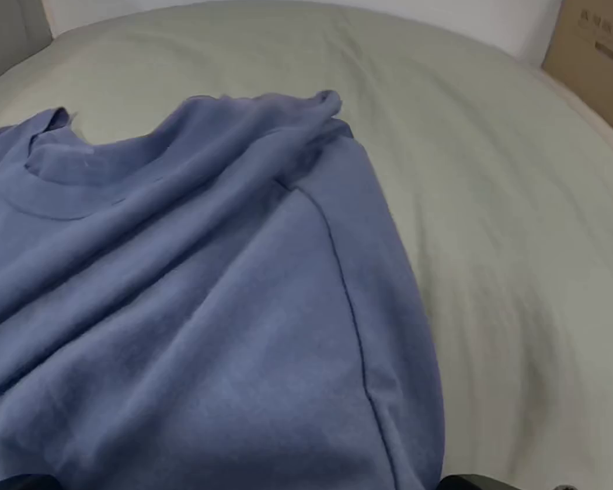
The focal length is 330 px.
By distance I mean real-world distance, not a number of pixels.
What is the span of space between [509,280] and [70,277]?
0.699ft

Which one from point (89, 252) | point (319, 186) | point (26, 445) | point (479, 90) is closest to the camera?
point (26, 445)

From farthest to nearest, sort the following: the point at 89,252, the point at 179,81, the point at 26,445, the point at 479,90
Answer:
the point at 479,90 → the point at 179,81 → the point at 89,252 → the point at 26,445

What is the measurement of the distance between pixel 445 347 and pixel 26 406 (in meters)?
0.17

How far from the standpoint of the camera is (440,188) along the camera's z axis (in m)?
0.17

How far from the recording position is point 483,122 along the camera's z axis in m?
0.28

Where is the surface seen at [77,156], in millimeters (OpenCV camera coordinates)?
(-158, -74, 198)

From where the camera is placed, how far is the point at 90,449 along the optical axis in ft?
0.29

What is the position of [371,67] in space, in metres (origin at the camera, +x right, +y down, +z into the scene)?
(0.075, -0.195, 0.335)

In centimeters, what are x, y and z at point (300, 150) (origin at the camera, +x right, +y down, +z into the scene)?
(-0.2, -6.0, 20.7)

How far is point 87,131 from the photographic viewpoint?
0.19 meters

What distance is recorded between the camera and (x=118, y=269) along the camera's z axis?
0.14m

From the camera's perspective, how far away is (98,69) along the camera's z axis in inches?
12.56

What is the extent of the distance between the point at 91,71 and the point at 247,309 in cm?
37.4

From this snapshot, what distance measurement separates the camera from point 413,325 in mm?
144

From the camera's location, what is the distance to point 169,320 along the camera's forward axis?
0.429 ft

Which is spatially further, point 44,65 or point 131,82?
point 44,65

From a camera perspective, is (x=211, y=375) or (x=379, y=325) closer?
(x=211, y=375)

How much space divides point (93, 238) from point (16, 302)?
0.185 ft

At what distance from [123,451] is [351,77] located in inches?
12.85

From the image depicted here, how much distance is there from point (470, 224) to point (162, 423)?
16.2 centimetres

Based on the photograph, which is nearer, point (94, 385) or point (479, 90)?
point (94, 385)

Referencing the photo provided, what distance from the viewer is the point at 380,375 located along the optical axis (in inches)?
5.06
